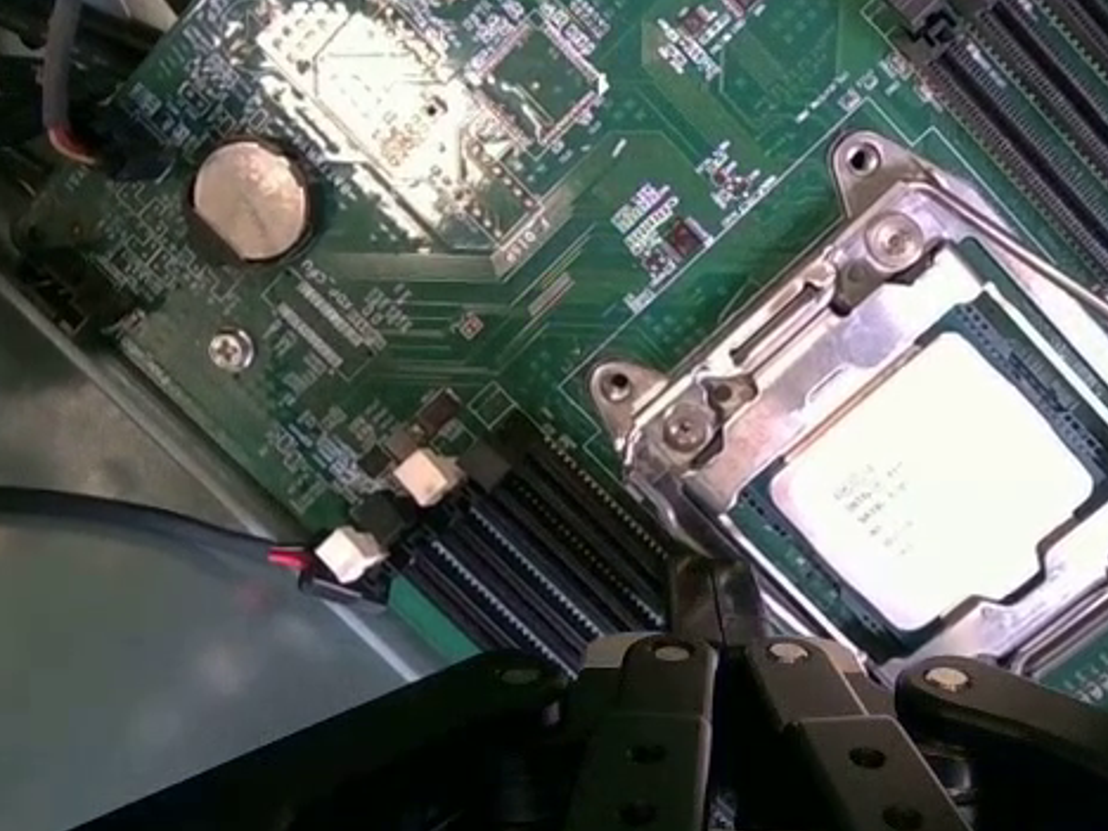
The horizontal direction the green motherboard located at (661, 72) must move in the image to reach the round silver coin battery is left.
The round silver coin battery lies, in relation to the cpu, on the left side of it in the image.
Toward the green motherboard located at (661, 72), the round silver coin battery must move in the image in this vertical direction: up.
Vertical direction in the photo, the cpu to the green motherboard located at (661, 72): up.
